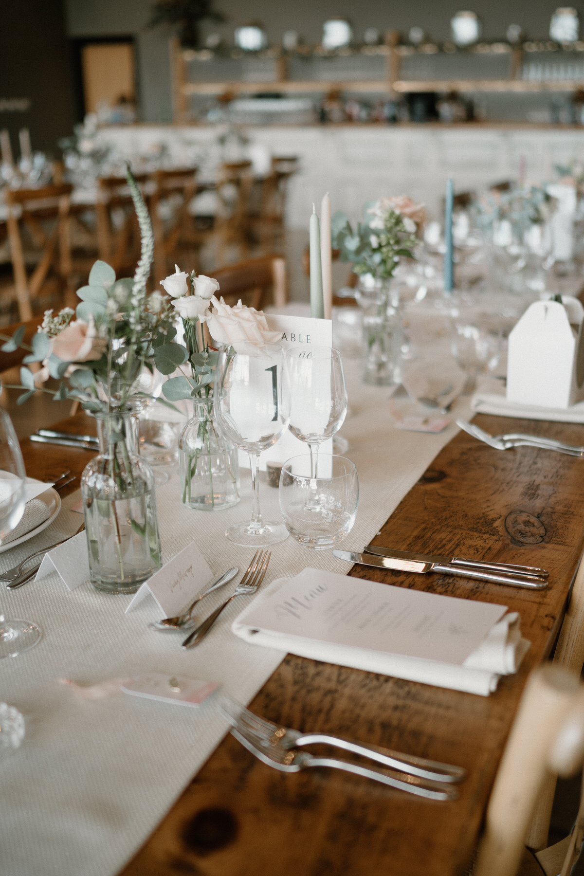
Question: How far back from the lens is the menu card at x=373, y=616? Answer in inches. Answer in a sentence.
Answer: From the lens, the menu card at x=373, y=616 is about 38.8 inches away.

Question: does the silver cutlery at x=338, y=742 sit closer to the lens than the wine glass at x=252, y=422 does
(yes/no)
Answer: Yes

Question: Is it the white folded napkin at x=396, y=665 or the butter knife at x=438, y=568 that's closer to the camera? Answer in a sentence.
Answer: Measured from the camera, the closer of the white folded napkin at x=396, y=665 and the butter knife at x=438, y=568 is the white folded napkin.

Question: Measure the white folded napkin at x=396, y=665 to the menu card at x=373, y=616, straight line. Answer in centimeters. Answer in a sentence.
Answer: The distance separating the white folded napkin at x=396, y=665 and the menu card at x=373, y=616 is roughly 6.2 centimeters.

